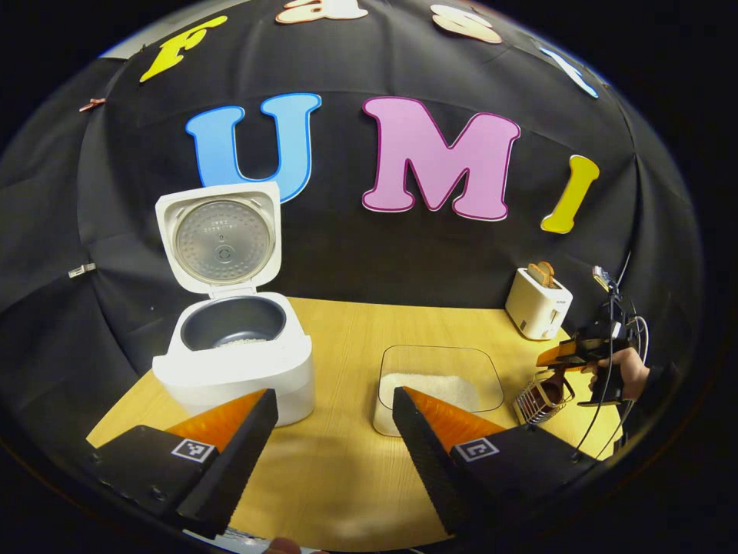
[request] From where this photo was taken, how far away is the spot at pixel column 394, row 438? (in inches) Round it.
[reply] 13 inches
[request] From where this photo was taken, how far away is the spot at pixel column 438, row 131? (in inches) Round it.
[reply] 16 inches
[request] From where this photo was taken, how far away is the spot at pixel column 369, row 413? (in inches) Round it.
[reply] 15 inches
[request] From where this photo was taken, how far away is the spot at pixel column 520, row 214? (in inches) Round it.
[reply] 21 inches
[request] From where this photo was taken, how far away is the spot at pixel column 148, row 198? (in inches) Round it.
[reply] 18 inches
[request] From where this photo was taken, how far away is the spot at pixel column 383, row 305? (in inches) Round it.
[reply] 30 inches
